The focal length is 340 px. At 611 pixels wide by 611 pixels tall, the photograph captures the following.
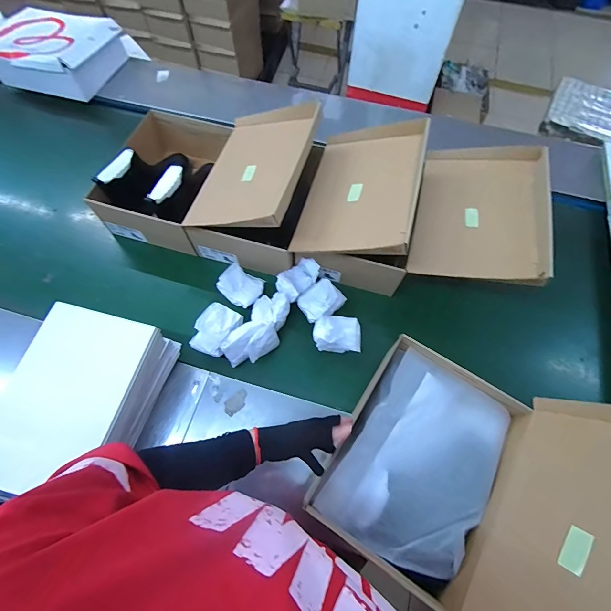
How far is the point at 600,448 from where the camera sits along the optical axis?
0.457m

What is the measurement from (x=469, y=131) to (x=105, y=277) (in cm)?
158.3

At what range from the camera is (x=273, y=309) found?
0.748 metres

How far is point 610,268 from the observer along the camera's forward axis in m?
0.879

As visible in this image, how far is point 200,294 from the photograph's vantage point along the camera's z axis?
2.868 ft

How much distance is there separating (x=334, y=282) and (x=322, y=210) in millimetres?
174

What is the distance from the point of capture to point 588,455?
463mm

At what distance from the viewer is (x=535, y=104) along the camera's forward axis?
7.008 ft

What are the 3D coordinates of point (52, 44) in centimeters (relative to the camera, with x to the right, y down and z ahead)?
(-81.4, -84.0, 108.1)

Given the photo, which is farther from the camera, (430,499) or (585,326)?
(585,326)

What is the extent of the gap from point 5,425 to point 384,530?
2.210ft

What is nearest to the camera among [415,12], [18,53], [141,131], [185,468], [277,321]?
[185,468]

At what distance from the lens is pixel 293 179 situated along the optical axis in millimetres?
691

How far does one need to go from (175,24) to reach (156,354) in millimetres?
2187

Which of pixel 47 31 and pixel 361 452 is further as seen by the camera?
pixel 47 31

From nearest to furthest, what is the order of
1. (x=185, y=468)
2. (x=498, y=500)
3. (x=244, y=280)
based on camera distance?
1. (x=185, y=468)
2. (x=498, y=500)
3. (x=244, y=280)

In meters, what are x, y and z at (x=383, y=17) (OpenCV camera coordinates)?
(0.344, -1.268, 1.482)

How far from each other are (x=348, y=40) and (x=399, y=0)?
12.39 inches

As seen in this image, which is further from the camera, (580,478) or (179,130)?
(179,130)

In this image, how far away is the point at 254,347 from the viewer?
0.704 m

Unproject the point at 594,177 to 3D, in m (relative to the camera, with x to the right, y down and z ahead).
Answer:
(0.854, -0.379, 0.993)

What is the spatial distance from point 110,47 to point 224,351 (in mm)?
1136

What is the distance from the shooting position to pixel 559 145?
3.632ft
